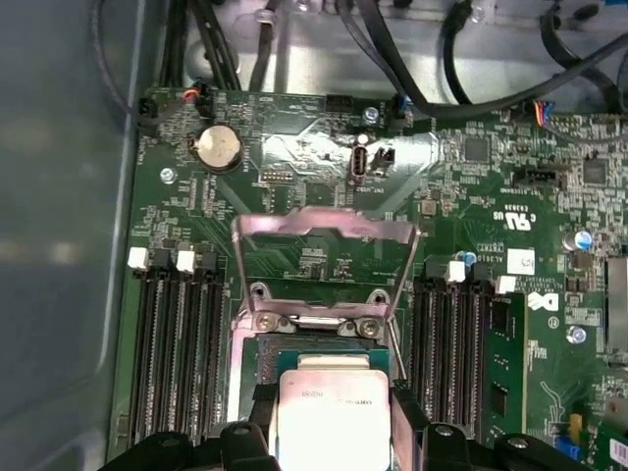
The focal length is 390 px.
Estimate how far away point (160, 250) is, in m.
0.164
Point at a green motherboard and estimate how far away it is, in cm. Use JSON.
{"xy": [500, 196], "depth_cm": 18.5}
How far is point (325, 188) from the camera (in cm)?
18.5
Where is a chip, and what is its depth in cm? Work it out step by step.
Location: (476, 146)
Edge pixels: (464, 149), (489, 149)
Span in the image = 489 - 464 = 25 px
Real span ≈ 1.2 cm
Depth = focal length · real span / span in the image = 390 · 1.2 / 25 = 18.7 cm
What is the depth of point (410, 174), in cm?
18.6
